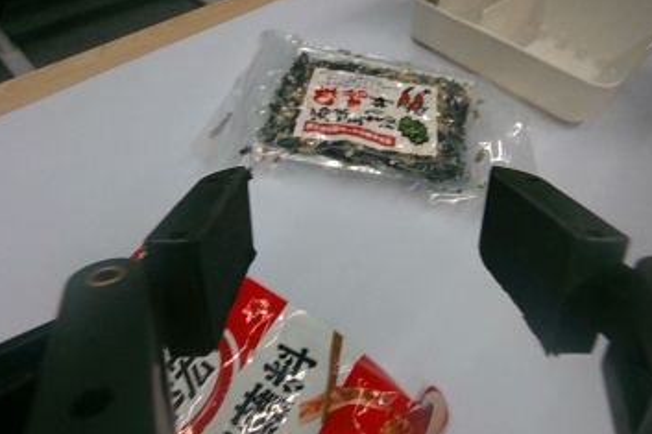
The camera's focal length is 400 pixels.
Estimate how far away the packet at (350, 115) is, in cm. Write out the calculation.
True size ≈ 27.2 cm
Endpoints: (231, 93), (529, 148)
Size in pixels = sqrt((529 - 231)^2 + (148 - 93)^2) = 303 px
Depth = focal length * true size / size in pixels = 400 * 27.2 / 303 = 35.9 cm
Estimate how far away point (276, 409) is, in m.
0.22
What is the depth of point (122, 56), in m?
0.41
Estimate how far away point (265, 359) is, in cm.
23.7
